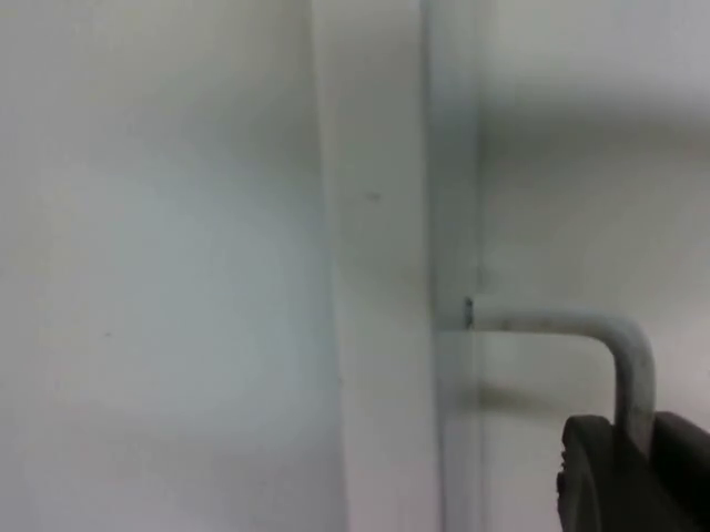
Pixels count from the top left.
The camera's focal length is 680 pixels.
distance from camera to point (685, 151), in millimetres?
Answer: 129 millimetres
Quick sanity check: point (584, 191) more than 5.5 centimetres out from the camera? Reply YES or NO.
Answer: YES
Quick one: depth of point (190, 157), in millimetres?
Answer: 162 millimetres
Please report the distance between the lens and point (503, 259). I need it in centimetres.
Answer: 14.5 centimetres
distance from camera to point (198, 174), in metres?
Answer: 0.162 metres
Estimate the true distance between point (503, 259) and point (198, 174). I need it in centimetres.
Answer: 7.4 centimetres
